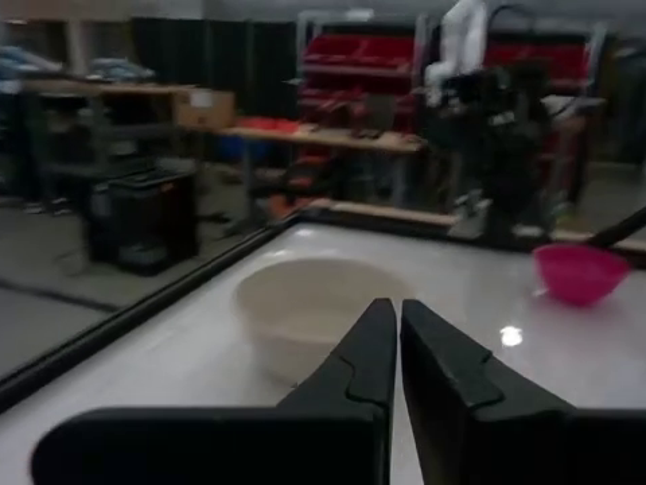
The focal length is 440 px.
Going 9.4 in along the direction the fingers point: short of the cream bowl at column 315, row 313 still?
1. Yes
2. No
1

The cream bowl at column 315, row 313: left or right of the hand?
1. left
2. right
1

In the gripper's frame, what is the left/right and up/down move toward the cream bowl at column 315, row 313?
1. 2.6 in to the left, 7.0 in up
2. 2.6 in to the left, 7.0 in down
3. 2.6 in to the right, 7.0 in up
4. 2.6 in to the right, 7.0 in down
2

